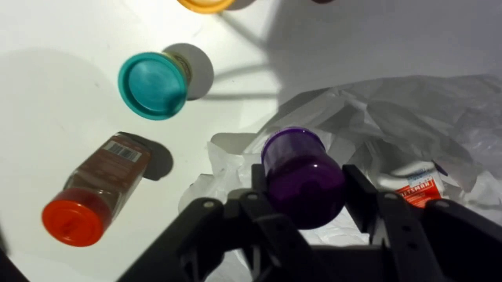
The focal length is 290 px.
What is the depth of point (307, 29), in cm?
24.2
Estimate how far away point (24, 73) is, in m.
0.27
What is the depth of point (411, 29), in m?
0.24
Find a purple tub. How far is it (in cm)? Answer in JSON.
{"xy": [302, 183], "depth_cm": 15.1}
